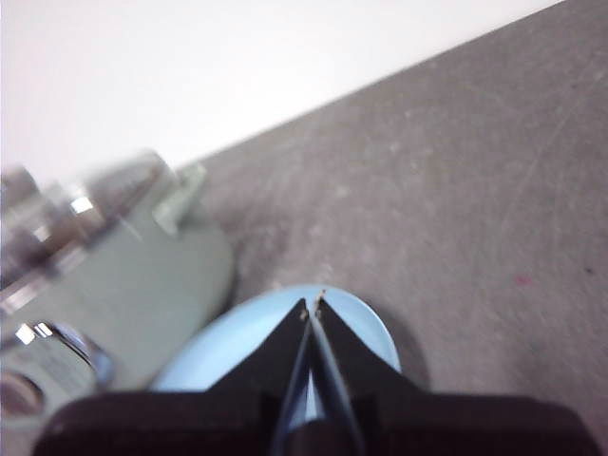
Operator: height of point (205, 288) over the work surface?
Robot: Its height is 4.6 cm.
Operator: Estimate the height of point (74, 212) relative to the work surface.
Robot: It's 12.5 cm up.
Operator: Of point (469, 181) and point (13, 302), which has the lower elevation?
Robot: Point (469, 181) is lower.
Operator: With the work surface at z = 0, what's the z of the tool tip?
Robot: The tips are 13.6 cm up.
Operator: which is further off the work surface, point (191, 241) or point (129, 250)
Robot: Point (129, 250) is higher.
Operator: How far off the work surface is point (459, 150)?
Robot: It's 0.0 cm up.
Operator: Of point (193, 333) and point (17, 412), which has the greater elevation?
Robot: It's point (17, 412).
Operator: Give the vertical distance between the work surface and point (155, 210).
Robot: Its height is 12.3 cm.
